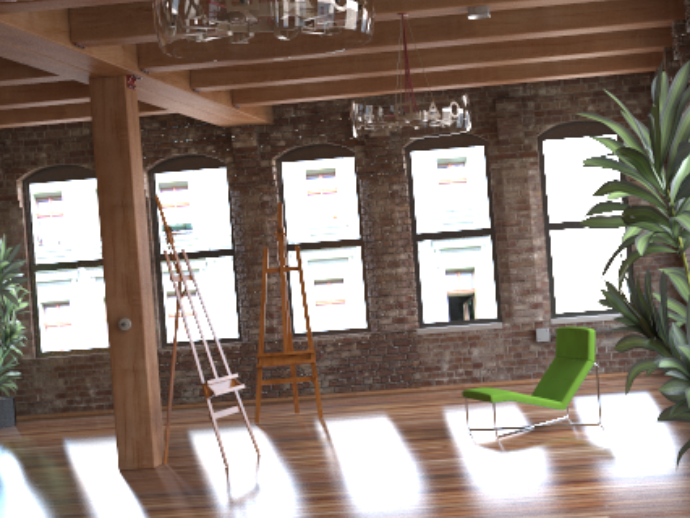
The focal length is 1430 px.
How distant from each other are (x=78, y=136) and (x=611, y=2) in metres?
7.64

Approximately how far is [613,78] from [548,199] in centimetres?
152

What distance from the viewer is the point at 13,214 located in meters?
16.7

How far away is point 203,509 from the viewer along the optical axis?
922cm

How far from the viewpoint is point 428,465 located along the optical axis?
10.2 metres

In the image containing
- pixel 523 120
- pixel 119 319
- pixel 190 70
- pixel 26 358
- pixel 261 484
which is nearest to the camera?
pixel 261 484

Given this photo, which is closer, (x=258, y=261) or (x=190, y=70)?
(x=190, y=70)

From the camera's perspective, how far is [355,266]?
16187mm

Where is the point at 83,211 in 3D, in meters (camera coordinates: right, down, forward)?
(-2.96, -0.55, 16.73)

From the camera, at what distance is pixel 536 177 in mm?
15730

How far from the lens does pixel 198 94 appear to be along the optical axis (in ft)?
42.9

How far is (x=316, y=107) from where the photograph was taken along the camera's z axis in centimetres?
1603

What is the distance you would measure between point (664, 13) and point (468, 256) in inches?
224

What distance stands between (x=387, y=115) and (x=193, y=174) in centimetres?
750

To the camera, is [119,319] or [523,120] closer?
[119,319]

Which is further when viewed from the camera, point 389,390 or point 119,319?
point 389,390

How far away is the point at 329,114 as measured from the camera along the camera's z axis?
52.5 feet

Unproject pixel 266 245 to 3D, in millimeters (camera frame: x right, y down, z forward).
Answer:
(-866, -155, 16179)

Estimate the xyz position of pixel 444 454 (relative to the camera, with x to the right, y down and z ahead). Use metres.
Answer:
(0.75, 1.46, 10.70)

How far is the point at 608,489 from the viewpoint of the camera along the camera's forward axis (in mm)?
8518

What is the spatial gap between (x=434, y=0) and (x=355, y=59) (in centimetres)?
310

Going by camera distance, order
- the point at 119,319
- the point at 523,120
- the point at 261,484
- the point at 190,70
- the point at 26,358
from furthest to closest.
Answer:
the point at 26,358
the point at 523,120
the point at 190,70
the point at 119,319
the point at 261,484

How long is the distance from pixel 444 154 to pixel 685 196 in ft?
37.1
